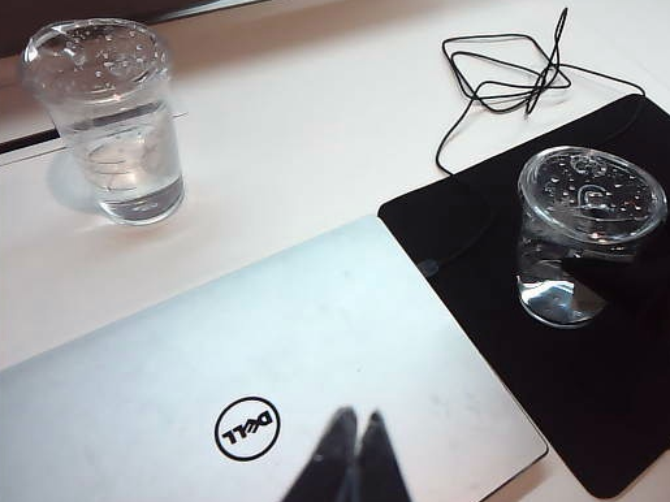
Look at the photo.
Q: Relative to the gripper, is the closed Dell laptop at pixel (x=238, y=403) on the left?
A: Yes
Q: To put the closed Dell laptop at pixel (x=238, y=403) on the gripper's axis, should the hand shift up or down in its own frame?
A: down
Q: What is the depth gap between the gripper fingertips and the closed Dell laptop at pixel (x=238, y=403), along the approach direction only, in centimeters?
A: 21.0
